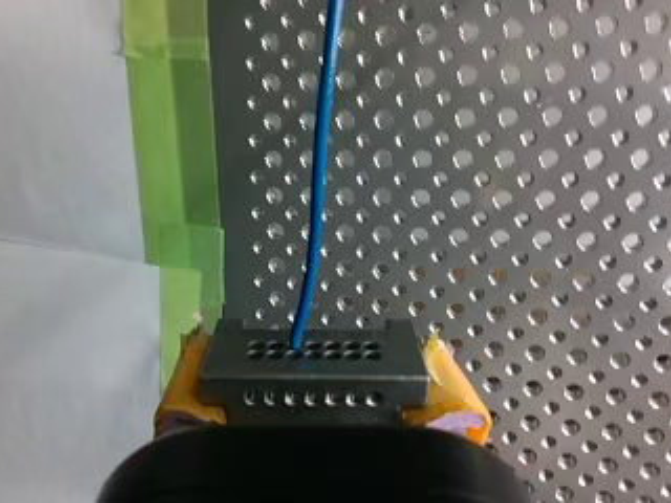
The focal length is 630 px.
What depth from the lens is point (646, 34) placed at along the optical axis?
0.291 meters

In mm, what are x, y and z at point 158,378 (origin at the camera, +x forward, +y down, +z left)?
(392, 80, 112)

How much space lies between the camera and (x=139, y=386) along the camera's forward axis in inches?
15.65

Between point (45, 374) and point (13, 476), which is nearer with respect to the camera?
point (45, 374)

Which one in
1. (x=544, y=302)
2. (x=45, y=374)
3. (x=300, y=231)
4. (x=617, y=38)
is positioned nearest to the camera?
(x=617, y=38)

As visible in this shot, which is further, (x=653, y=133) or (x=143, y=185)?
(x=143, y=185)

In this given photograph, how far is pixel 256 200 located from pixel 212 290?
62 millimetres

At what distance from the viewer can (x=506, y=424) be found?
13.57 inches

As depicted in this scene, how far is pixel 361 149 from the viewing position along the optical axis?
33.1 cm

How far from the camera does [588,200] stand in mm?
315

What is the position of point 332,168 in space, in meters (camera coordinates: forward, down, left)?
(0.336, -0.044, 0.002)

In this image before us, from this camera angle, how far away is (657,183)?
30.7 centimetres

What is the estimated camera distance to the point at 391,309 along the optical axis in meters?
0.346

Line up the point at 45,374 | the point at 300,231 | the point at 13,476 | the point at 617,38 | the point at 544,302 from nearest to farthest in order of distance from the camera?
the point at 617,38 < the point at 544,302 < the point at 300,231 < the point at 45,374 < the point at 13,476

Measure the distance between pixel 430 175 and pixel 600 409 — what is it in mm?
149

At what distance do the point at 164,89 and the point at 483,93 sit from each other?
0.558ft

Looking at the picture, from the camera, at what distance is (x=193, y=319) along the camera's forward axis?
0.375 meters

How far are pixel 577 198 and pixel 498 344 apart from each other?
0.280 feet

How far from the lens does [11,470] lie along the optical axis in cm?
45.5

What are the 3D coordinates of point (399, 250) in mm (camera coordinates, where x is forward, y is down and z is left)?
(341, -1, -34)

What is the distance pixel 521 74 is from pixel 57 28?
0.255m

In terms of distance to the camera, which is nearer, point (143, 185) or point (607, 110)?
point (607, 110)

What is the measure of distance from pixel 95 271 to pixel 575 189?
0.278 meters
